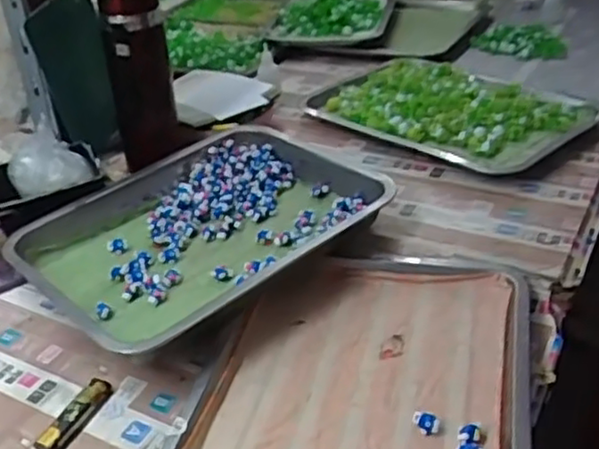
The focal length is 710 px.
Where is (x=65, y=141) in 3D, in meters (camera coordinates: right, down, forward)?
(-0.264, -0.094, 0.790)

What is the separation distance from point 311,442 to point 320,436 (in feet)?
0.034

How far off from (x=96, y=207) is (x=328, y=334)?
0.295 metres

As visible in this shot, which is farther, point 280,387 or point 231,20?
point 231,20

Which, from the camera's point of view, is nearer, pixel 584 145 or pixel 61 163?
pixel 61 163

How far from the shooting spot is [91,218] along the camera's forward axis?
746 mm

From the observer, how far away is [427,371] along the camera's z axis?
58.8 centimetres

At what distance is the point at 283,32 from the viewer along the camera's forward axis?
1051mm

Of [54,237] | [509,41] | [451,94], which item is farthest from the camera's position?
[509,41]

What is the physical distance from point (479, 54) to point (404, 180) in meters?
0.327

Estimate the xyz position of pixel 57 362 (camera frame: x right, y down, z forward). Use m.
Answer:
(-0.224, 0.127, 0.635)

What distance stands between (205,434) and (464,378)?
0.703ft

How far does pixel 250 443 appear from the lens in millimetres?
541

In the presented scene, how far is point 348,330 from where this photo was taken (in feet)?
2.089

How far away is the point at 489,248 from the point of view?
684 mm

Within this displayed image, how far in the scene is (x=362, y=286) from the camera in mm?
683

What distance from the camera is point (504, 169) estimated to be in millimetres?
779

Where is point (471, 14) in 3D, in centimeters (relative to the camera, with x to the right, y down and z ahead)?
(27.0, -33.0, 114.9)

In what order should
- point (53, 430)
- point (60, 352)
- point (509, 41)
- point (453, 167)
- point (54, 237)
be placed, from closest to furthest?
point (53, 430) < point (60, 352) < point (54, 237) < point (453, 167) < point (509, 41)

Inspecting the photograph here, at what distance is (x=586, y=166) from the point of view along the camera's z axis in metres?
0.801

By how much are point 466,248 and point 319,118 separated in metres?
0.293

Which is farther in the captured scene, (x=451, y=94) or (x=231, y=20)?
(x=231, y=20)

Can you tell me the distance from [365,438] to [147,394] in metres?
0.189
